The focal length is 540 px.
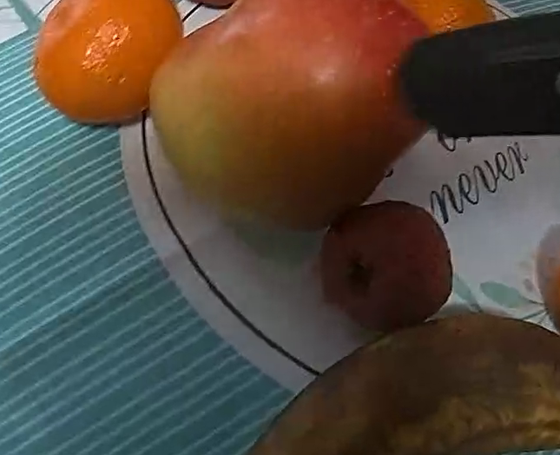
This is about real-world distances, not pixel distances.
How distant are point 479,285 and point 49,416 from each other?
0.12 m

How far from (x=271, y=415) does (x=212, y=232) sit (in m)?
0.05

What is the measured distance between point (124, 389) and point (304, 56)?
0.09m

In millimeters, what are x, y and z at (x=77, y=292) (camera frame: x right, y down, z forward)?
(-52, 15, 130)

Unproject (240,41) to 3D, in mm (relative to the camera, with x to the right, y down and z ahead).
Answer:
(-7, -39, 105)

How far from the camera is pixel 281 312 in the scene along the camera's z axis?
0.14 meters

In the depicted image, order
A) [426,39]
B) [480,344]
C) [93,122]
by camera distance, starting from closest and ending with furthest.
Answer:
[426,39]
[480,344]
[93,122]

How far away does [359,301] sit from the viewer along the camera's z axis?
12.2 centimetres

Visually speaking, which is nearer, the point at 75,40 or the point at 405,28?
the point at 405,28

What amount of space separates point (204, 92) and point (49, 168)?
65 mm

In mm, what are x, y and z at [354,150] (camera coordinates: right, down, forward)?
(15, -16, 105)

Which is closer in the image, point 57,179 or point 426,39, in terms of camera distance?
point 426,39

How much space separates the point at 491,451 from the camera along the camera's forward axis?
0.10m

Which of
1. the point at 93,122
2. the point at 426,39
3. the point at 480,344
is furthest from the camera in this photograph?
the point at 93,122

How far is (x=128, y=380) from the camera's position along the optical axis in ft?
0.40

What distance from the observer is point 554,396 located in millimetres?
109

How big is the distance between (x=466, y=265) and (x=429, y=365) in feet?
0.18

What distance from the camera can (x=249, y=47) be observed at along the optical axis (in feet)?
0.34

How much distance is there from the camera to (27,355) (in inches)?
4.73

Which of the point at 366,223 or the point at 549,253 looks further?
the point at 549,253

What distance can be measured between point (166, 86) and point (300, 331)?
69 mm

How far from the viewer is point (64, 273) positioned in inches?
5.20

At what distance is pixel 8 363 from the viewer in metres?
0.12
